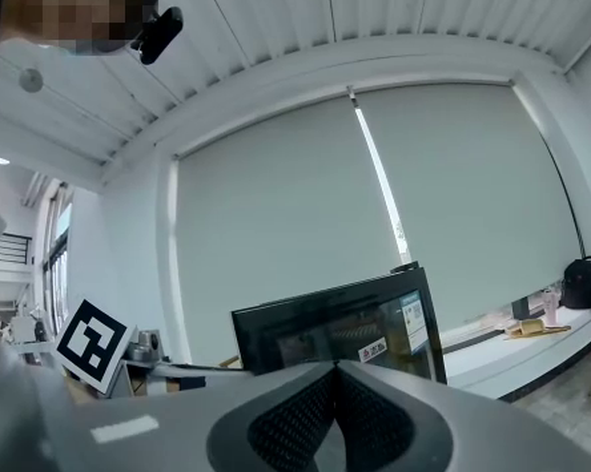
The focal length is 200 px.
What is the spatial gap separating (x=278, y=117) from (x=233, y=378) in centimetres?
190.7

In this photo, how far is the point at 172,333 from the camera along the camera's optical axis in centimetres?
140.8

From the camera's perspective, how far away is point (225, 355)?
4.461 feet

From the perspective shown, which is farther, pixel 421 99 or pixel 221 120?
pixel 221 120

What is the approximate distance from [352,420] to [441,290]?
4.313 feet

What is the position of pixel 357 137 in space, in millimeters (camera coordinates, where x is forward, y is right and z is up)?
(1414, 435, 752)

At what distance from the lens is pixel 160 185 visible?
175.0 cm

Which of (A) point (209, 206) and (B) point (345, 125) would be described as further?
(A) point (209, 206)

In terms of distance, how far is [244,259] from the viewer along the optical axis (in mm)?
1465

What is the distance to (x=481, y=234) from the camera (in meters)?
0.995

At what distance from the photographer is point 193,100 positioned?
1.631 meters

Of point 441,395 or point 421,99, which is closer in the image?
point 441,395

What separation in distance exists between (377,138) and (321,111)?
1.773 feet

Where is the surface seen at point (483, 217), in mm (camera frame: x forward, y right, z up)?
(1009, 1256, 176)

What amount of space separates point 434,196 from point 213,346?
6.395 ft

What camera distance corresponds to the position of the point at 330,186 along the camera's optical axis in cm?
138.3

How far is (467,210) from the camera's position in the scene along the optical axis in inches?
41.51

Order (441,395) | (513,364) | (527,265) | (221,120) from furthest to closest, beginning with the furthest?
(221,120) → (527,265) → (513,364) → (441,395)

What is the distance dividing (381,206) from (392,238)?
22.7cm

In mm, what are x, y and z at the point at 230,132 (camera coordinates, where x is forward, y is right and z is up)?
(1791, -605, 943)

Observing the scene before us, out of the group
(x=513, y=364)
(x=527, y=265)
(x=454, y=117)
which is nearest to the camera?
(x=513, y=364)

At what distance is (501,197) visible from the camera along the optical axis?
0.988m

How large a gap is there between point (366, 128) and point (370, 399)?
1.695 meters
